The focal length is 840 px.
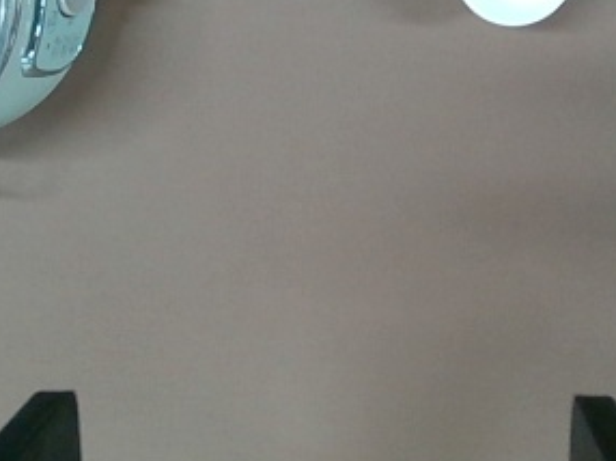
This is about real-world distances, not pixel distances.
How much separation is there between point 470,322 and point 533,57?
0.212 m

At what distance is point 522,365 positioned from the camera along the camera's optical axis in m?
0.666

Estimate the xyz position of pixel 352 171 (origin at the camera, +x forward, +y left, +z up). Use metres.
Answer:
(0.633, -0.034, 0.046)

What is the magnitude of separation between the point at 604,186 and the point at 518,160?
0.224 ft

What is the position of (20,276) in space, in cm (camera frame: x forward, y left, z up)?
(69.3, 22.7, -3.5)

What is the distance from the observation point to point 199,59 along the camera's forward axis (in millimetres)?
620

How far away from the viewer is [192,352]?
696 mm

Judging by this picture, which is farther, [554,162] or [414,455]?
[414,455]

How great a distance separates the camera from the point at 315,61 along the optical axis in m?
0.610

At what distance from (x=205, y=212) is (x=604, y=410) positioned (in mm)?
533

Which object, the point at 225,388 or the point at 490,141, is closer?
the point at 490,141

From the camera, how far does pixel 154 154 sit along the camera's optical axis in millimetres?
648

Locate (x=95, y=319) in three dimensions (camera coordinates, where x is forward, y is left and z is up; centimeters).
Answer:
(69.7, 16.8, -6.9)

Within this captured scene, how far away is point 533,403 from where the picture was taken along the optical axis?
0.676 meters

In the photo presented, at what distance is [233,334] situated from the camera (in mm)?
687

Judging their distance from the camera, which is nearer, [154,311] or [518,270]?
[518,270]

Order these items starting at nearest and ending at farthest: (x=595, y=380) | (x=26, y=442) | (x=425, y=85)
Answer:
(x=26, y=442) < (x=425, y=85) < (x=595, y=380)

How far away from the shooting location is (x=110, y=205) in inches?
26.17

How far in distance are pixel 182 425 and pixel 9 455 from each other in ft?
1.958

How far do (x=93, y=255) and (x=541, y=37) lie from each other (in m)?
0.384

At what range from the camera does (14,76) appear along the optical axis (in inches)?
20.68

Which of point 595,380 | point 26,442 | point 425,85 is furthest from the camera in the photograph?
point 595,380

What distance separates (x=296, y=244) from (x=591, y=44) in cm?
26.9
